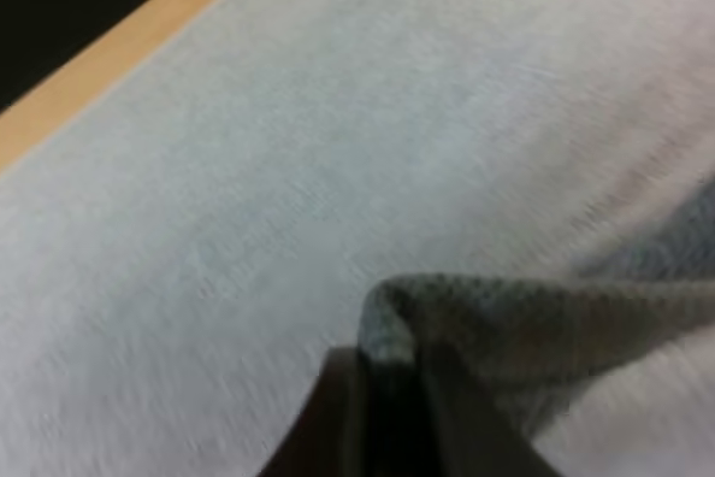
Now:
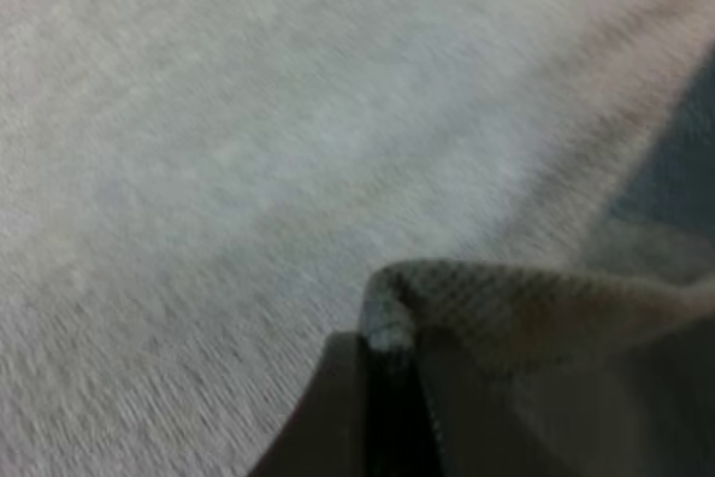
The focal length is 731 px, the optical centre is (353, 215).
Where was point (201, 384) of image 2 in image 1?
out of view
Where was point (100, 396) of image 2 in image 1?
out of view
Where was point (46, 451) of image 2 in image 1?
out of view
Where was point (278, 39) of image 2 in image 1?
[353, 291]
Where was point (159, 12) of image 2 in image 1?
[271, 284]
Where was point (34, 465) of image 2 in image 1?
out of view
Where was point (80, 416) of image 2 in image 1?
out of view
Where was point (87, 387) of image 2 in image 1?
out of view
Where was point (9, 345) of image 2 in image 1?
out of view
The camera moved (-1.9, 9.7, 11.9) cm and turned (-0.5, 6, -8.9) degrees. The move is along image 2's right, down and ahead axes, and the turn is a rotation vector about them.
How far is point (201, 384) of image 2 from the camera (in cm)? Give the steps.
In image 1: out of view, so can't triangulate
Depth by eye ≈ 23.1 cm
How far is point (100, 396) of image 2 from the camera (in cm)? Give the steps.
In image 1: out of view, so can't triangulate
Depth by eye ≈ 22.9 cm
